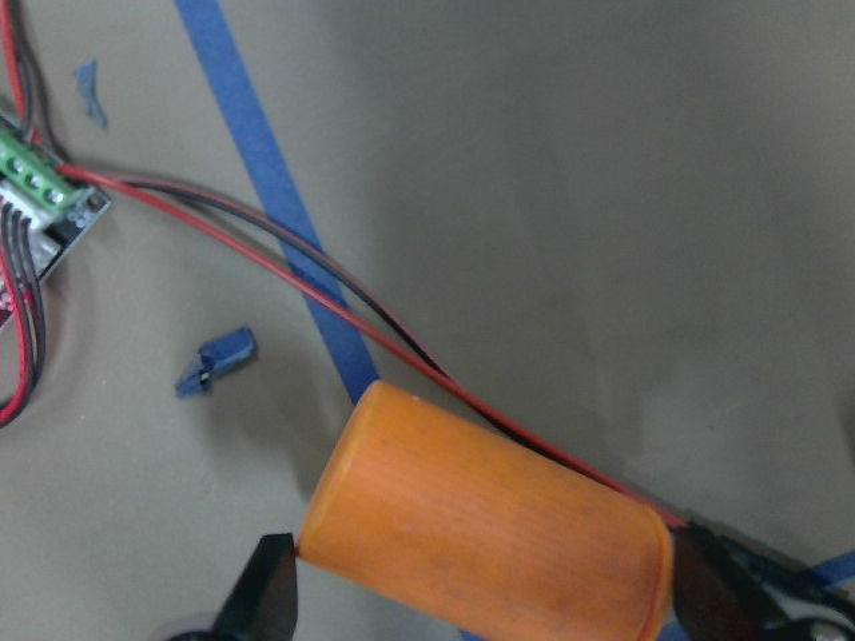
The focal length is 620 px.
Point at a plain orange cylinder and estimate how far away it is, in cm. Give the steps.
Pixel: (434, 513)
Opposite edges: (327, 464), (663, 613)
Apparent span = √((663 − 327)² + (613 − 464)²) = 368 px
Real span ≈ 7.8 cm
Distance from the camera = focal length × real span / apparent span = 620 × 7.8 / 368 = 13.1 cm
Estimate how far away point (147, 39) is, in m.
0.154
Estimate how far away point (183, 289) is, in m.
0.165
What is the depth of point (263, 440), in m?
0.173
